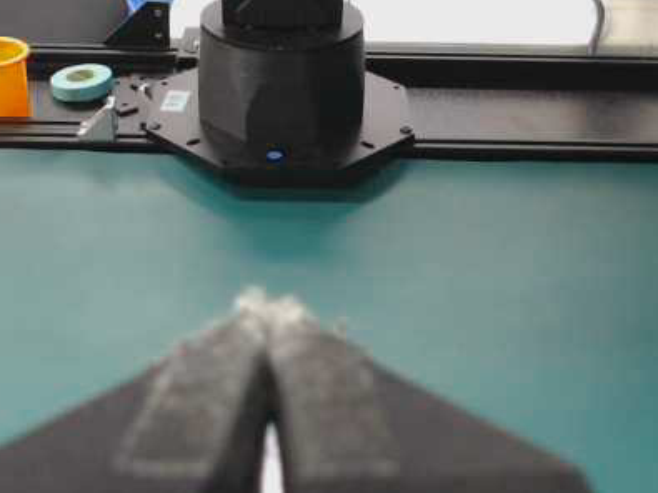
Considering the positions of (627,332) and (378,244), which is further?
(378,244)

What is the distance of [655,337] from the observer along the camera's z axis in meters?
0.653

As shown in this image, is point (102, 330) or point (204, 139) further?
point (204, 139)

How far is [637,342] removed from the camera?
25.49 inches

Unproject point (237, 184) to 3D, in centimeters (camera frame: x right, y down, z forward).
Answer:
(-6.7, -4.6, 79.6)

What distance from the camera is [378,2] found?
3.831 feet

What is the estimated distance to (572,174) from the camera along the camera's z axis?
83.3 centimetres

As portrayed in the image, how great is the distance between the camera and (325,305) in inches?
26.24

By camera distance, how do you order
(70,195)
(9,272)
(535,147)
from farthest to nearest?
(535,147)
(70,195)
(9,272)

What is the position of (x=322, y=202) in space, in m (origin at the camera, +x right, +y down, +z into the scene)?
(-0.005, -0.032, 0.781)

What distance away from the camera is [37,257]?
70.0cm

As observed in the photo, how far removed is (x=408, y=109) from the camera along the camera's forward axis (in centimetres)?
86.9

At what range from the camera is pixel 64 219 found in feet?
2.442

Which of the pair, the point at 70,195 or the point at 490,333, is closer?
the point at 490,333

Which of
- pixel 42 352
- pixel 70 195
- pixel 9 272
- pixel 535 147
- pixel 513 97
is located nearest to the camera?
pixel 42 352

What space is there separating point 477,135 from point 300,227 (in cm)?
20.6

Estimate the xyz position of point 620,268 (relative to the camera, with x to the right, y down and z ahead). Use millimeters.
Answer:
(191, 15, 718)

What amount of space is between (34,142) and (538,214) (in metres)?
0.386

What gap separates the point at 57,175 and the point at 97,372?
9.63 inches

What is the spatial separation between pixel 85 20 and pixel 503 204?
1.027m

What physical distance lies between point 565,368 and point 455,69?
0.419 m

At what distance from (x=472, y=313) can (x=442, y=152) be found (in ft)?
0.711

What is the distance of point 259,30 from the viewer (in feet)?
2.551
